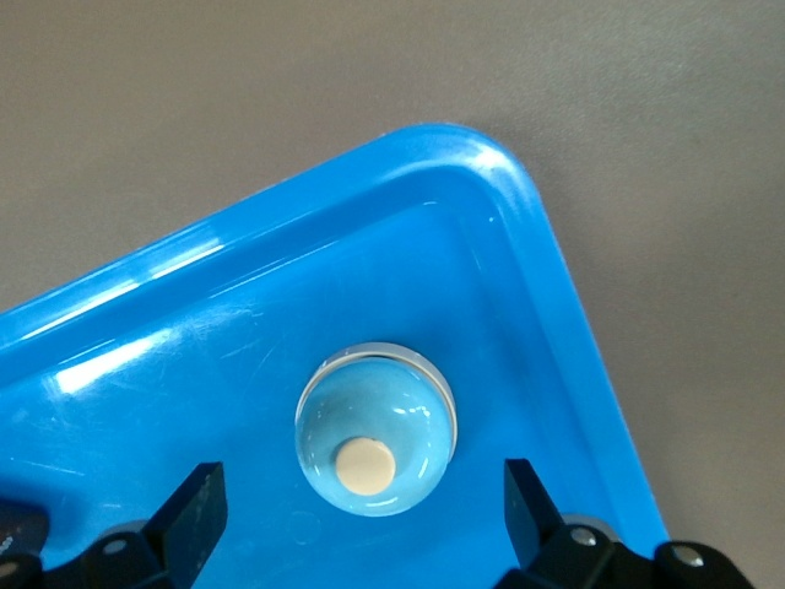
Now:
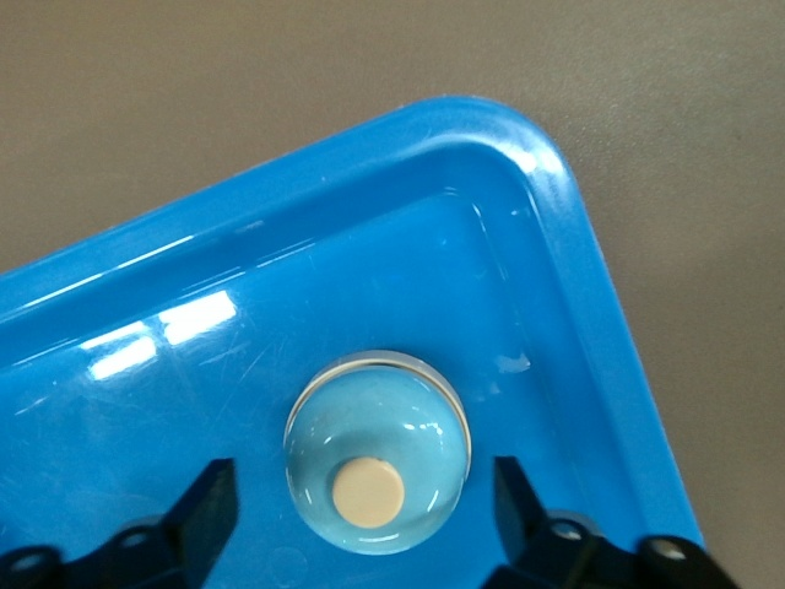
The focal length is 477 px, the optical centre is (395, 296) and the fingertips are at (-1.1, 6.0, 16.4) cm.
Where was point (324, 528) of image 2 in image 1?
[331, 496]
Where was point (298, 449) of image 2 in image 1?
[306, 431]
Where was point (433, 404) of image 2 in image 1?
[421, 390]
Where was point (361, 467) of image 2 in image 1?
[359, 446]
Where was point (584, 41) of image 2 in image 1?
[553, 56]
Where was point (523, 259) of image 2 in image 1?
[496, 261]
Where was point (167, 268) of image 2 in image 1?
[193, 276]
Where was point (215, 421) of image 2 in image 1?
[236, 406]
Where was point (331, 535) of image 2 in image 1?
[338, 502]
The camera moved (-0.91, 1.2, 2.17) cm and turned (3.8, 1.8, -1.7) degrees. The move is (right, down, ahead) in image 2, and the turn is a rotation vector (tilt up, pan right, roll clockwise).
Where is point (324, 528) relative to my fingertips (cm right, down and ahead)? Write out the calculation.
Same point in image 1: (331, 496)
Lens distortion: small
With the camera's turn undone = (331, 496) rotated by (-3.8, -1.8, 1.7) degrees = (307, 533)
Parallax in x = 307 − 324 = -17 px
Pixels from centre = 307 − 395 = -88 px
Depth = (focal length × move right − pixels from centre × move ahead) ÷ parallax = (477 × (-0.91) − (-88) × 2.17) ÷ (-17) = (-434.07 − (-190.96)) ÷ (-17) = -243.11 ÷ (-17) = 14.3 cm
Right of the camera = (x − centre x) × depth ÷ focal length = (324 − 395) × 14.3 ÷ 477 = -2.1 cm
Down from the camera = (y − centre y) × depth ÷ focal length = (528 − 296) × 14.3 ÷ 477 = 7.0 cm
From the fingertips = (right, down, depth) − fingertips = (-2.1, 7.0, 14.3) − (-1.1, 6.0, 16.4) = (-1.0, 1.0, -2.1) cm
Is that point where the fingertips would close? yes
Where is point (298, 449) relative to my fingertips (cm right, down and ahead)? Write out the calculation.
Same point in image 1: (306, 431)
Lens distortion: small
With the camera's turn undone = (306, 431) rotated by (-3.8, -1.8, 1.7) degrees = (284, 464)
Parallax in y = 464 − 449 = 15 px
Pixels from centre = 464 − 296 = 168 px
Depth = (focal length × move down − pixels from centre × move ahead) ÷ parallax = (477 × 1.2 − 168 × 2.17) ÷ 15 = (572.4 − 364.56) ÷ 15 = 207.84 ÷ 15 = 13.9 cm
Right of the camera = (x − centre x) × depth ÷ focal length = (298 − 395) × 13.9 ÷ 477 = -2.8 cm
Down from the camera = (y − centre y) × depth ÷ focal length = (449 − 296) × 13.9 ÷ 477 = 4.5 cm
From the fingertips = (right, down, depth) − fingertips = (-2.8, 4.5, 13.9) − (-1.1, 6.0, 16.4) = (-1.7, -1.5, -2.5) cm
Is that point where the fingertips would close? no
